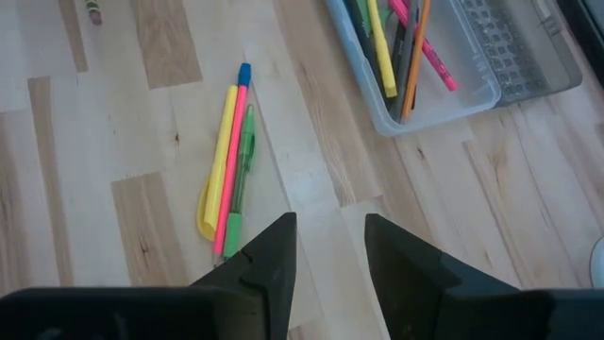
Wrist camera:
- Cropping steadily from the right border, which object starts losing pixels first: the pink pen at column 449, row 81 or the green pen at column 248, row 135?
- the pink pen
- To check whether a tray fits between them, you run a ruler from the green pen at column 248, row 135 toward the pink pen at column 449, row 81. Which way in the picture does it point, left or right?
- right
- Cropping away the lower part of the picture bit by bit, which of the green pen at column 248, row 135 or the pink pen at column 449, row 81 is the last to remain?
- the pink pen
